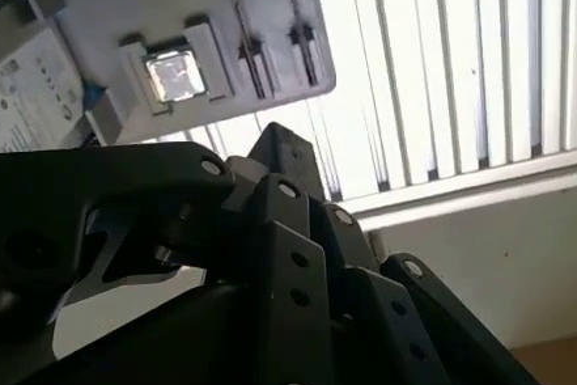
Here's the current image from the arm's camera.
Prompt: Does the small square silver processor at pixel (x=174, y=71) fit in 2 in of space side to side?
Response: yep

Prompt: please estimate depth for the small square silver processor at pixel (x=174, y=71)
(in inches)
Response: 13.6 in

